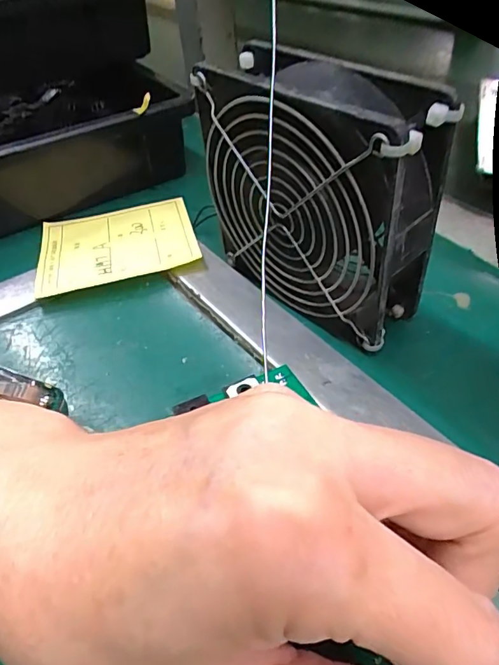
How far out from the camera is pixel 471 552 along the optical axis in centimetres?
9.9

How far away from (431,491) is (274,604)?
3.8cm

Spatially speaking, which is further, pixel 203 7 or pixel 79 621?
pixel 203 7

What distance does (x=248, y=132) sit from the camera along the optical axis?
220mm

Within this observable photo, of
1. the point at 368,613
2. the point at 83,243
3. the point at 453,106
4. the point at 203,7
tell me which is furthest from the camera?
the point at 203,7

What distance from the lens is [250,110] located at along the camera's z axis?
0.211 m

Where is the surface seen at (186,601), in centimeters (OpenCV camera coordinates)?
(-1.1, 4.6, 8.2)

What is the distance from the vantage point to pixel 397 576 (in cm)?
8.2

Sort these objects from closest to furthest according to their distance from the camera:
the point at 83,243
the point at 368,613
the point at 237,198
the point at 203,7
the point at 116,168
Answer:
the point at 368,613, the point at 237,198, the point at 83,243, the point at 116,168, the point at 203,7

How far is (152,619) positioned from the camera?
0.084 metres

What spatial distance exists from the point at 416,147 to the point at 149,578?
0.157 meters

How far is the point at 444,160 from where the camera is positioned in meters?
0.194

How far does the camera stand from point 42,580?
0.093 metres

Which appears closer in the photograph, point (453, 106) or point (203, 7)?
point (453, 106)

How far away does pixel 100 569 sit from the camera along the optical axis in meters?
0.089

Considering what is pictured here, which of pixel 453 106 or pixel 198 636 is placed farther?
pixel 453 106

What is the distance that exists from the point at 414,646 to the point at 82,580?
2.37 inches

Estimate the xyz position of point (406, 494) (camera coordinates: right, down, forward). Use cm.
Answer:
(3.1, 3.2, 9.4)

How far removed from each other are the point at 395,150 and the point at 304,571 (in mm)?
143

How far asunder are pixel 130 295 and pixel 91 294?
0.075 feet

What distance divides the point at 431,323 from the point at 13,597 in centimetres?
22.6

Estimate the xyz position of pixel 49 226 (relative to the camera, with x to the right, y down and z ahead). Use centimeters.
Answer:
(-14.8, -7.9, 35.8)

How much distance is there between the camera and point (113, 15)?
402mm
